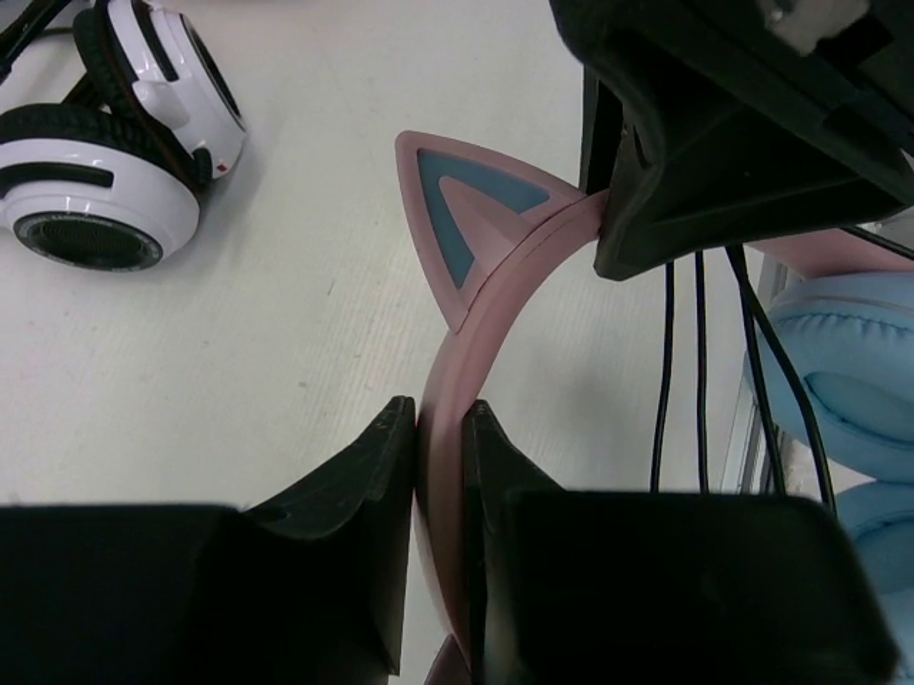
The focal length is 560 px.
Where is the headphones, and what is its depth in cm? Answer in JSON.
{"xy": [100, 186], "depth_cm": 26.3}
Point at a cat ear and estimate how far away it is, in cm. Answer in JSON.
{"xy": [474, 200], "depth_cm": 14.2}
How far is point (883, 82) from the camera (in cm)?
7.8
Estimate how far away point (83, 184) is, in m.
0.260
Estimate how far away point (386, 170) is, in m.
0.370
